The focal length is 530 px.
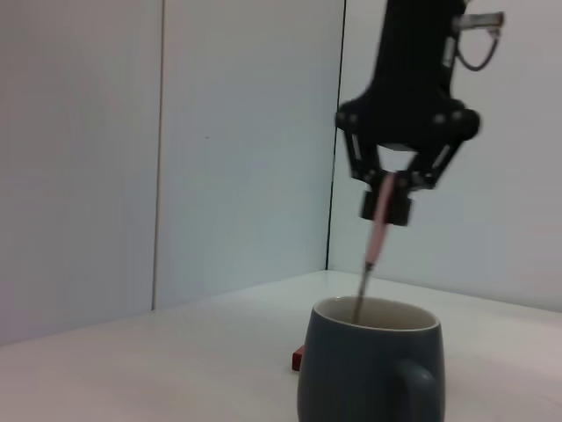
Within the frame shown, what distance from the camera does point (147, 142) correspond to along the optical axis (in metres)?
0.601

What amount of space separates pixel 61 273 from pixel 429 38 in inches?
15.78

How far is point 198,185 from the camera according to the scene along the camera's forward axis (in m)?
0.673

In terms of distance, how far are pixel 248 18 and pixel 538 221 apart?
0.494m

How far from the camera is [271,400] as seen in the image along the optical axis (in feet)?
1.338

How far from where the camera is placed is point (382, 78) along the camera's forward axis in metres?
0.366

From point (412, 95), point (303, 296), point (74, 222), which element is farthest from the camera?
point (303, 296)

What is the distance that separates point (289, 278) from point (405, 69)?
21.66 inches

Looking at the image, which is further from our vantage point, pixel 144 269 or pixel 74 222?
pixel 144 269

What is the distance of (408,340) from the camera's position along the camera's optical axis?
29.4cm

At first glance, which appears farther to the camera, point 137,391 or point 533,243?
point 533,243

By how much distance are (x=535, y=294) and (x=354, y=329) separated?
0.577 m

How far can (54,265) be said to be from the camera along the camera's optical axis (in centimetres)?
52.6

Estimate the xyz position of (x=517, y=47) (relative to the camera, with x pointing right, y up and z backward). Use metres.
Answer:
(0.346, 0.238, -0.772)

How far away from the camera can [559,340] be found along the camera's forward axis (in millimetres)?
607

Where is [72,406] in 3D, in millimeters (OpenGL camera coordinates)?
(-143, -137, -382)

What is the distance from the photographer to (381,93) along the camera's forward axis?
365 millimetres

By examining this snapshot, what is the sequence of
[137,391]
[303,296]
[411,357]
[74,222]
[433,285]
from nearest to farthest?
1. [411,357]
2. [137,391]
3. [74,222]
4. [303,296]
5. [433,285]

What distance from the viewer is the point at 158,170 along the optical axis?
616 millimetres

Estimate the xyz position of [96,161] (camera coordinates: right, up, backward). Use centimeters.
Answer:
(-18.3, 5.3, -55.0)

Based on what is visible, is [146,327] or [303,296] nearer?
[146,327]

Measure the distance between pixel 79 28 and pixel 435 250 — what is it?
1.974 feet

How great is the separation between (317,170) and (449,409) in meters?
0.539
